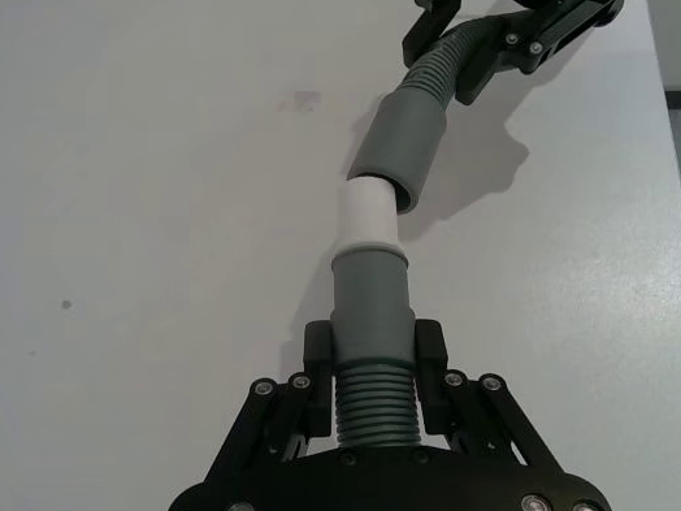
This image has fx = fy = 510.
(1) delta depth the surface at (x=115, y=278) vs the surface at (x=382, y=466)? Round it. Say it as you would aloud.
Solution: seventeen centimetres
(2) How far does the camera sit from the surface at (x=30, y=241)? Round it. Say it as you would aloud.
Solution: twenty-eight centimetres
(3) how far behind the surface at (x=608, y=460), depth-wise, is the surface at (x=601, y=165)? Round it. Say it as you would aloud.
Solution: nine centimetres
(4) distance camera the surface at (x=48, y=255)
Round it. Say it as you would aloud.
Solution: twenty-seven centimetres
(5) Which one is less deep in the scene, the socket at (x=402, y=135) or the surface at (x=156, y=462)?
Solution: the socket at (x=402, y=135)
